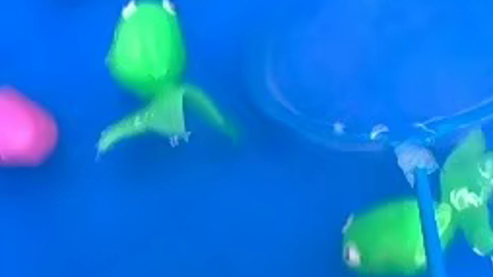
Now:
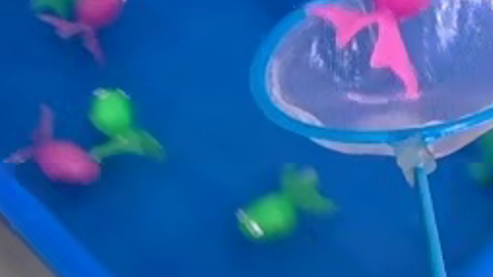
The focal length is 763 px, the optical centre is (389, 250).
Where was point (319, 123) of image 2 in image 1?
moved
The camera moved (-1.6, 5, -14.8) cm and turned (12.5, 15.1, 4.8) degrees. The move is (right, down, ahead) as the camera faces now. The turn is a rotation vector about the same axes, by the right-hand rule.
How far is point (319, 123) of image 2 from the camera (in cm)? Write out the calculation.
Same point in image 1: it moved, so can't triangulate
Depth by eye ~ 18.8 cm
